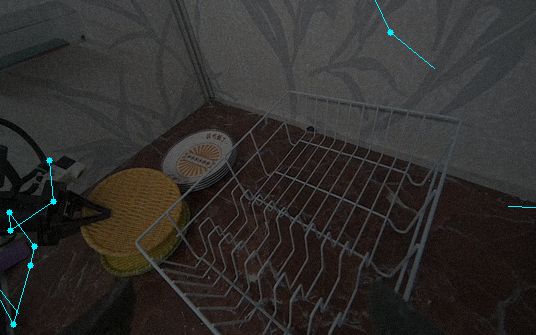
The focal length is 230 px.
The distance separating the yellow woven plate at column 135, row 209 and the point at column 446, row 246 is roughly 55.9 cm.
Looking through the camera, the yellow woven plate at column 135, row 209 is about 46.8 cm away.
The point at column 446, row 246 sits 39.7 cm from the camera.
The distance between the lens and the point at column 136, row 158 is 69.9 cm.
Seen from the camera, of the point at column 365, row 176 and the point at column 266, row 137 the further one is the point at column 266, row 137.
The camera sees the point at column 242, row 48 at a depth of 67.5 cm.
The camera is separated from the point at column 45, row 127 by 57.4 cm.
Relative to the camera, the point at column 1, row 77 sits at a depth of 48.3 cm.
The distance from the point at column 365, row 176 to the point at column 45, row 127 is 80.6 cm.
